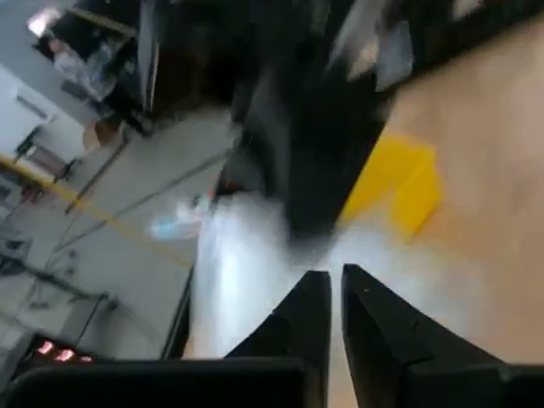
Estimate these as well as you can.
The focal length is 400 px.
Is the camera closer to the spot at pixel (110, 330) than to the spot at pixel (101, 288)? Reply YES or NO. YES.
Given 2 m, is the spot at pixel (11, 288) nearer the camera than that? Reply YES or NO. NO.
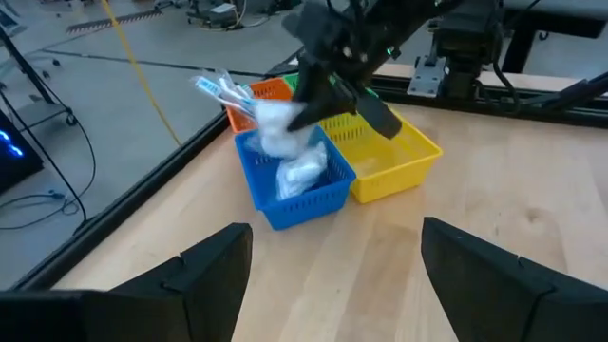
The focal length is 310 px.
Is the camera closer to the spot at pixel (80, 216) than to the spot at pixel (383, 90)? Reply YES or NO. NO.
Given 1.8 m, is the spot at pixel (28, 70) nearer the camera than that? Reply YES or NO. NO.
